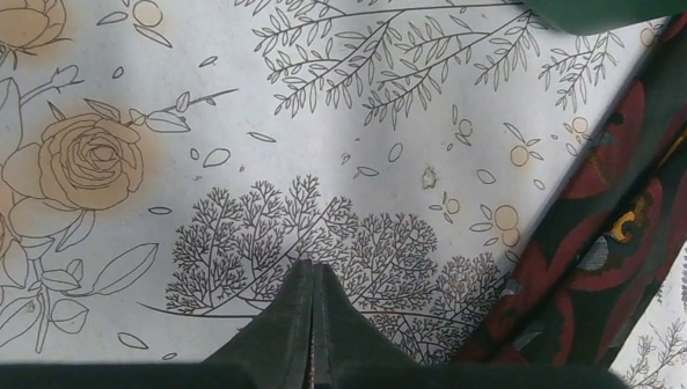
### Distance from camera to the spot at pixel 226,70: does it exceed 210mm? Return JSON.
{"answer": false}

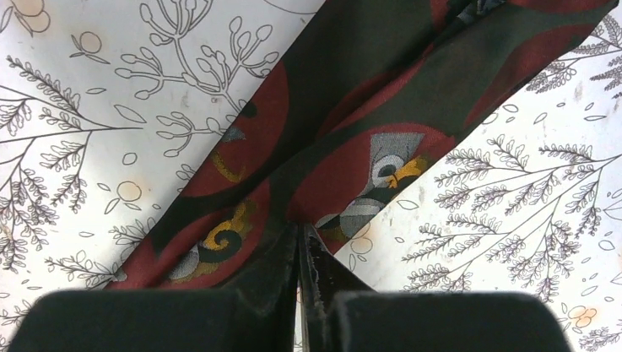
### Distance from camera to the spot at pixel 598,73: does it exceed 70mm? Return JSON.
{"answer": true}

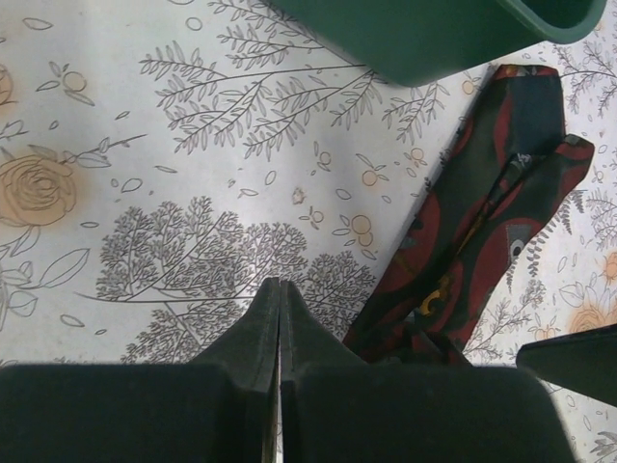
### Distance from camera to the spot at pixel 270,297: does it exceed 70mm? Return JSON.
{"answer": true}

